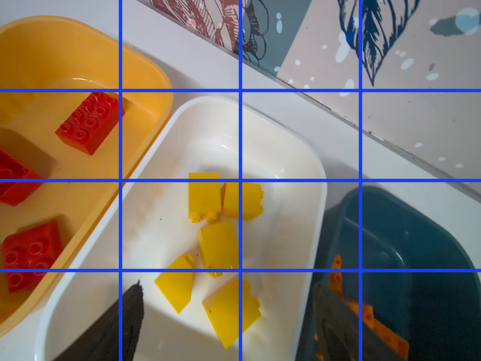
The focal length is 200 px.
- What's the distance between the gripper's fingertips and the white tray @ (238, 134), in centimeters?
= 17.0
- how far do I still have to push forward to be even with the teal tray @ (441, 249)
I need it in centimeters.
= 10.7
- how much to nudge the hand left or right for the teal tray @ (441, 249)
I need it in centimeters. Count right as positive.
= 23.4
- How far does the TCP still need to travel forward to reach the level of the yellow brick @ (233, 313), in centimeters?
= 4.4
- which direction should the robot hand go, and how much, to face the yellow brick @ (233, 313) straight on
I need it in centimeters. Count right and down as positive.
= (0.3, 8.5)
